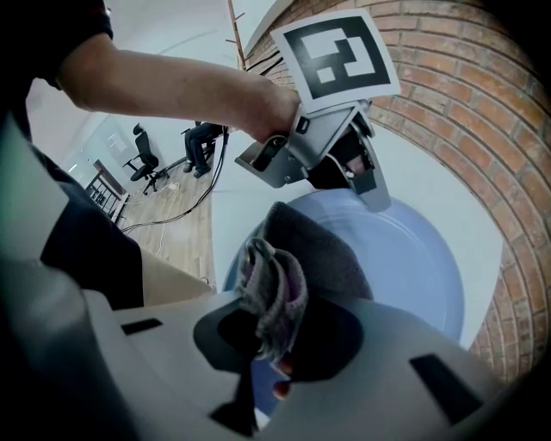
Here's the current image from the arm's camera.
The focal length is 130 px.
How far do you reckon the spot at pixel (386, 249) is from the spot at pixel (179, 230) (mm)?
1889 millimeters or so.
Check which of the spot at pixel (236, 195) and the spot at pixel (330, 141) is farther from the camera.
The farther one is the spot at pixel (236, 195).
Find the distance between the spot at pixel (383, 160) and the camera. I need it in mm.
Maybe 240 millimeters.
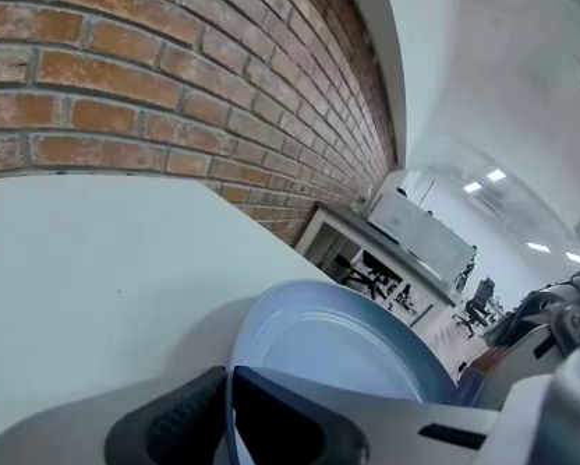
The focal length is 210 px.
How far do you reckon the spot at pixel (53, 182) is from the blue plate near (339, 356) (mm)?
422 millimeters or so.
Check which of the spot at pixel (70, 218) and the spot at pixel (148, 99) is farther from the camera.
The farther one is the spot at pixel (148, 99).
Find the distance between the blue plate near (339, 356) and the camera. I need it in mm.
Maybe 183 millimeters.
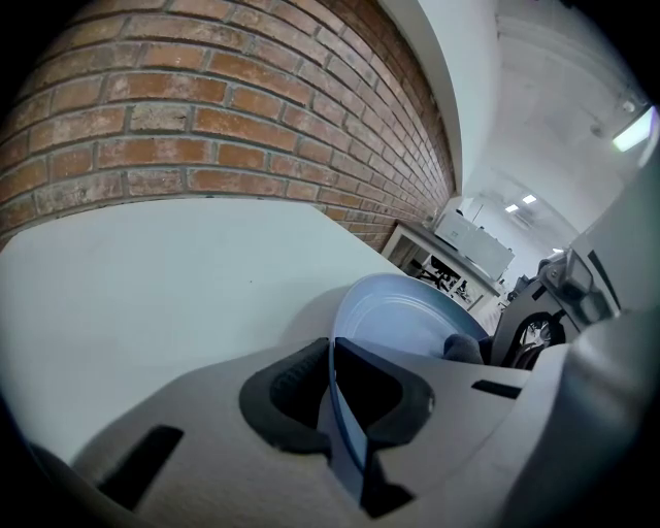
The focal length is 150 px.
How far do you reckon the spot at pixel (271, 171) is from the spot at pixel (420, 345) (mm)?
447 millimeters or so.
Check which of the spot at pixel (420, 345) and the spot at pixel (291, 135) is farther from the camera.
The farther one is the spot at pixel (291, 135).
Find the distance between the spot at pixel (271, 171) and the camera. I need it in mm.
Maybe 336 millimeters.
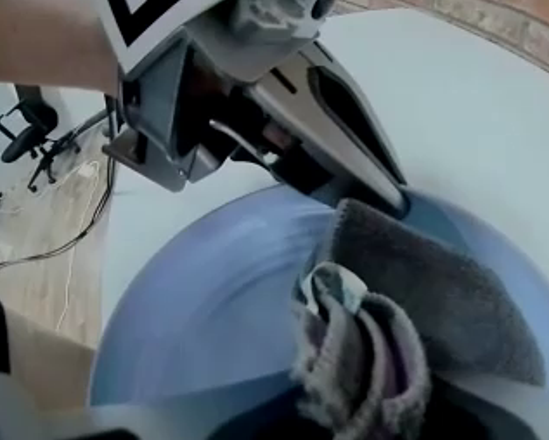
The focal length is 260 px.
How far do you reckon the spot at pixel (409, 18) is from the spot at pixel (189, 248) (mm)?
618 millimeters or so.
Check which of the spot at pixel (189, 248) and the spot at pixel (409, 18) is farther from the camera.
The farther one is the spot at pixel (409, 18).
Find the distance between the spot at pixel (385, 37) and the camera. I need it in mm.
Maybe 384 millimeters.
